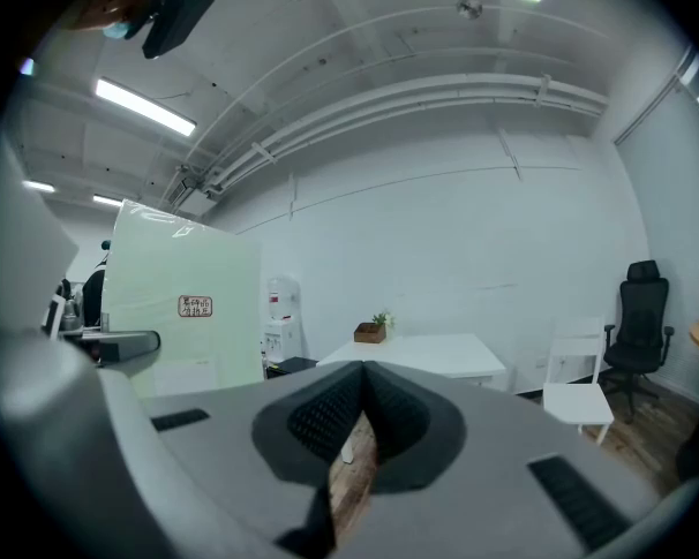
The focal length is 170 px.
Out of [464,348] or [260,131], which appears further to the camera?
[260,131]

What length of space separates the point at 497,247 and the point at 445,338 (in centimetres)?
89.4

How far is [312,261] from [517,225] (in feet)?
6.76

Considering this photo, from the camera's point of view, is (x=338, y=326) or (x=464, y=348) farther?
(x=338, y=326)

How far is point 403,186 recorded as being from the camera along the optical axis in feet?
5.06

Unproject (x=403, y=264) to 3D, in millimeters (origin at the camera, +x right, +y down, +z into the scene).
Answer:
(478, -133, 1504)

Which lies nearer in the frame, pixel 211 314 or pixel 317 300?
pixel 211 314

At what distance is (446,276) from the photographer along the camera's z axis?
1342mm

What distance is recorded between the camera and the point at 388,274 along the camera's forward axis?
5.105ft

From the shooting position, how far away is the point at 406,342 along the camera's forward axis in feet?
3.67

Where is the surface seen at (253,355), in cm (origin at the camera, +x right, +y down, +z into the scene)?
(-17.9, 14.1, 28.9)

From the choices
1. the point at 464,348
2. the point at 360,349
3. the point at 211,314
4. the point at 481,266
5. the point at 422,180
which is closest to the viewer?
the point at 211,314

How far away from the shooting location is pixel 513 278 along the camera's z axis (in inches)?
43.40

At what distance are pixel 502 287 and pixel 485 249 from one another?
0.35m

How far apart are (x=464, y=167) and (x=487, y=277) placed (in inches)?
41.98

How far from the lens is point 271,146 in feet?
5.79

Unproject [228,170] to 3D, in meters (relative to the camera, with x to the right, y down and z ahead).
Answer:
(-1.704, -1.511, 1.923)

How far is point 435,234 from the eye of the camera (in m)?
1.40

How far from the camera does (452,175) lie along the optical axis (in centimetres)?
134.2

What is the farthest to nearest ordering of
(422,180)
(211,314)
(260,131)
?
(260,131) > (422,180) > (211,314)

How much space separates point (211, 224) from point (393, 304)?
4.25 meters

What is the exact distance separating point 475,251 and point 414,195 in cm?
76.4

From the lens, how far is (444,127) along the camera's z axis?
1.39 m
